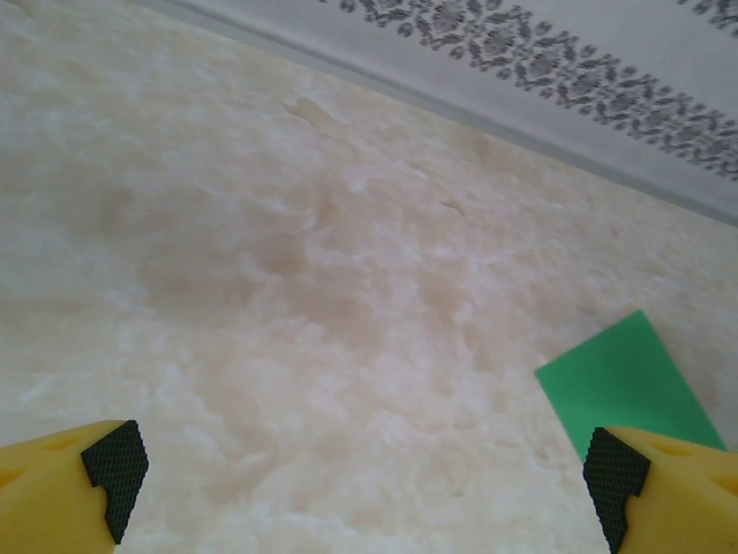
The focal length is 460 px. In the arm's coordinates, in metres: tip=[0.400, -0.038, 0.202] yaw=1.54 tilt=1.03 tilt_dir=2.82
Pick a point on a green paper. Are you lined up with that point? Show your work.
Green paper: at (618, 380)
Going straight down, the gripper lands at: (209, 496)
Error right in the picture ≈ 0.351 m
Error up in the picture ≈ 0.110 m
Picture right, in the arm's axes = (cos(yaw), sin(yaw)) = (cos(1.54), sin(1.54)) = (0.031, 1.000)
Picture up, in the arm's axes = (-sin(yaw), cos(yaw)) = (-1.000, 0.031)
Move = error right · picture right + error up · picture up = 0.351 · (0.031, 1.000) + 0.110 · (-1.000, 0.031) = (-0.099, 0.354) m
Target = tip + move = (0.400, -0.038) + (-0.099, 0.354) = (0.301, 0.316) m
Distance to move = √((-0.099)² + 0.354²) = 0.368 m
Lined up (within 0.02 m)? 0.368 ≥ 0.02, so no
